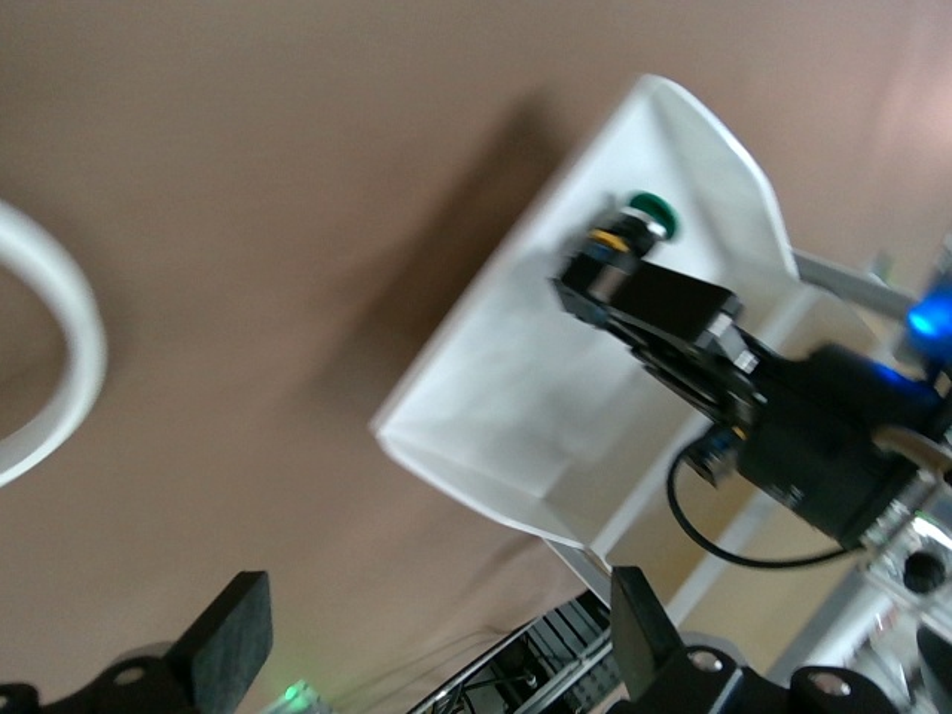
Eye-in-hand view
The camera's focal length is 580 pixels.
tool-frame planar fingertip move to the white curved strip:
left by 18.6 cm; up by 10.2 cm
